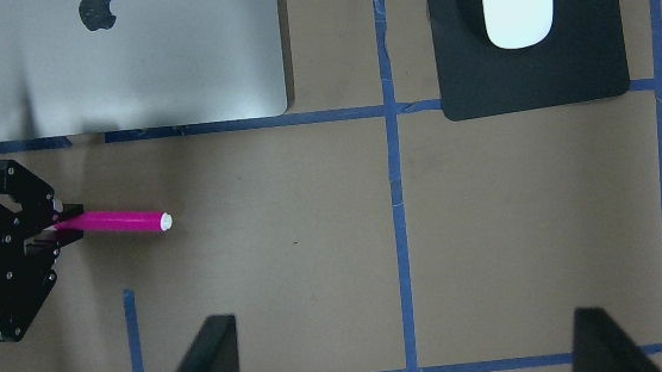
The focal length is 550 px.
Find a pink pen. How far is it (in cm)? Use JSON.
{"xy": [89, 219], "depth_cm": 46.1}
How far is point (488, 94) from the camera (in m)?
0.484
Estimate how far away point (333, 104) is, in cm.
48.4
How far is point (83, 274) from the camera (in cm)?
49.4
